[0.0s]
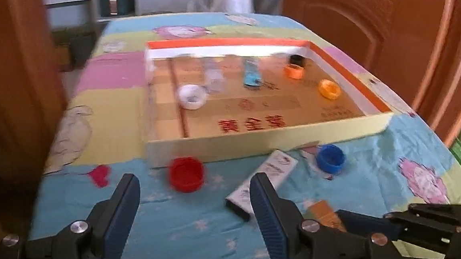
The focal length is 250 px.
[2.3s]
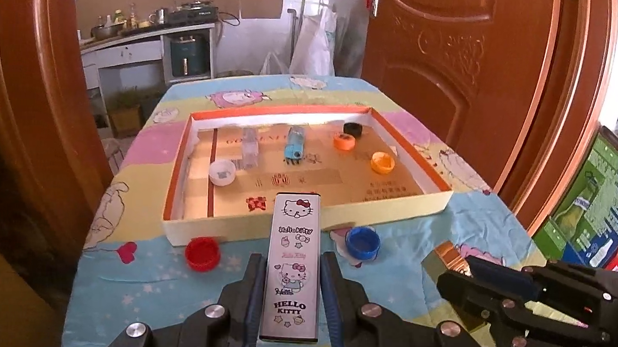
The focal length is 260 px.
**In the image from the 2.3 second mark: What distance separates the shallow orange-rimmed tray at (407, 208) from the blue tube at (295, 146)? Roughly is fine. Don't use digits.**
Six inches

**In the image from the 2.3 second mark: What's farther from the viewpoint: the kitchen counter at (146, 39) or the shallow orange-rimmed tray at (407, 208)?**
The kitchen counter

